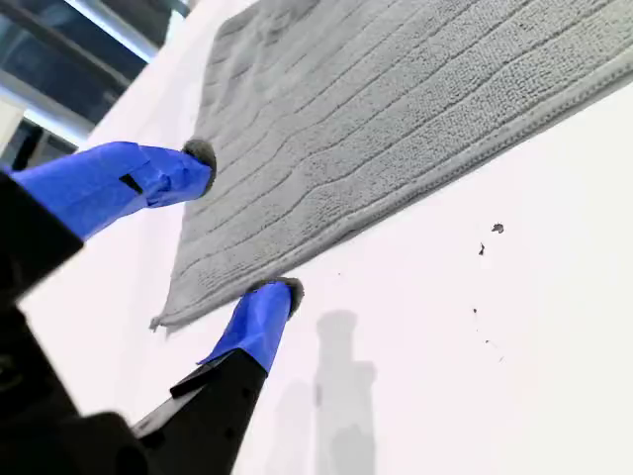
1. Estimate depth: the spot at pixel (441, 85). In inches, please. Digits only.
7.2
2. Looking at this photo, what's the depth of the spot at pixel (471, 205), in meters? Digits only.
0.151
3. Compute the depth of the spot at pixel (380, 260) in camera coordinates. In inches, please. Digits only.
6.5
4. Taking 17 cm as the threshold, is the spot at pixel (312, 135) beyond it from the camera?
Yes.
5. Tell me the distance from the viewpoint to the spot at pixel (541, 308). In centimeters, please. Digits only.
12.2
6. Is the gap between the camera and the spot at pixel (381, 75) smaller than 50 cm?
Yes.
